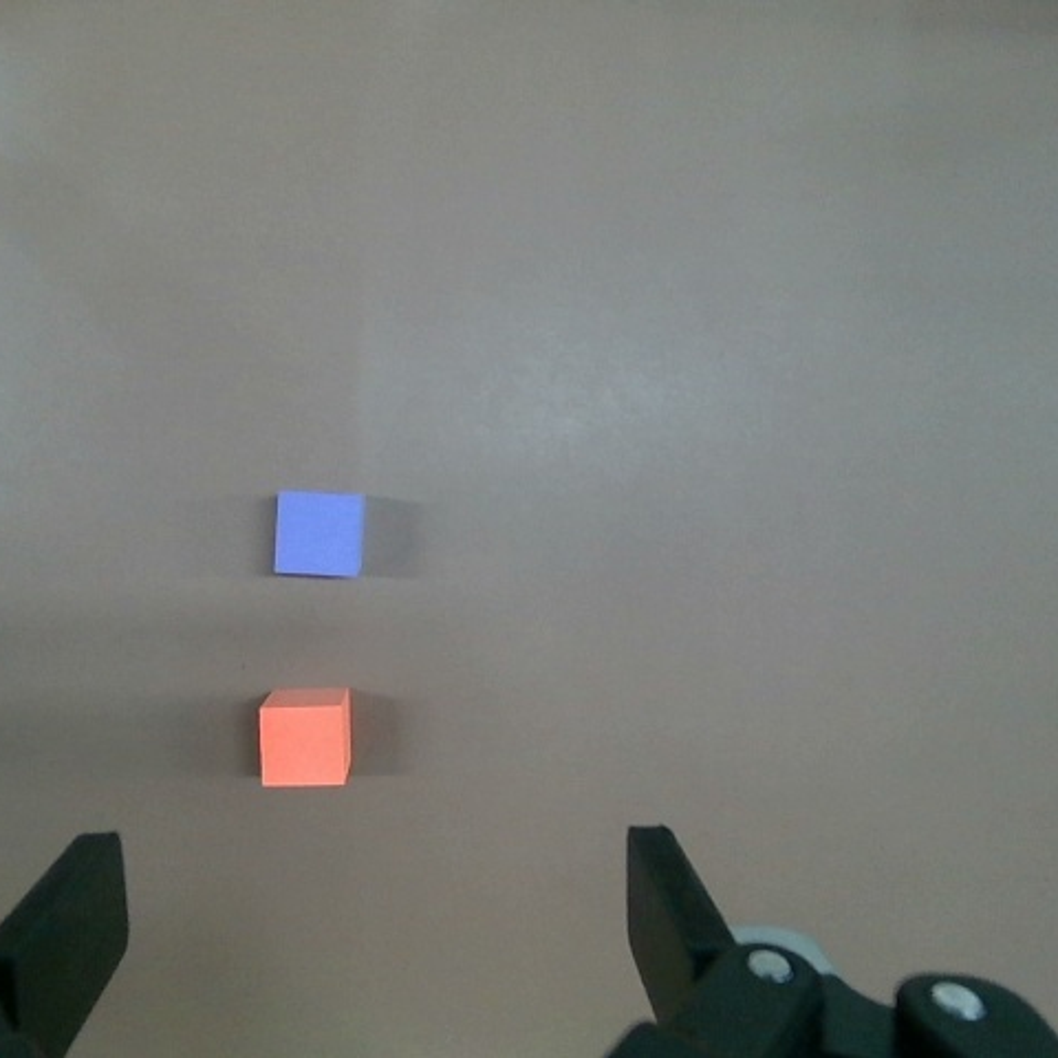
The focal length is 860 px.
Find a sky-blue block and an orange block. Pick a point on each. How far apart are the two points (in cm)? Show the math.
Sky-blue block: at (318, 523), depth: about 62.7 cm
Orange block: at (303, 717), depth: about 64.0 cm
Difference in the image plane: about 14.6 cm
Depth difference = 64.0 - 62.7 = 1.3 cm
Straight-line distance = sqrt(difference in the image plane^2 + depth difference^2) = sqrt(14.6^2 + 1.3^2) = 14.7 cm
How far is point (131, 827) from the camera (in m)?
0.707
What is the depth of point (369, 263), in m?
0.674
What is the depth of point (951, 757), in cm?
70.7
